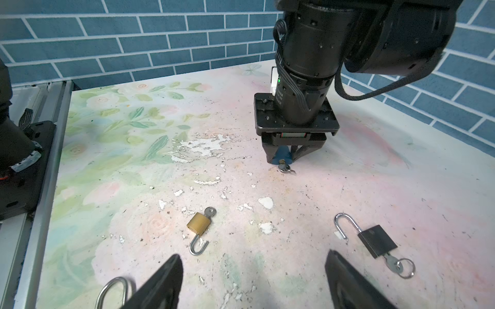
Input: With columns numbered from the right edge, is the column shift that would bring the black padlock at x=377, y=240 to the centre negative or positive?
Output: Positive
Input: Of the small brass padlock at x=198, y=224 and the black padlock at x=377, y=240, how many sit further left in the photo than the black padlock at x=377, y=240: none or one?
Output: One
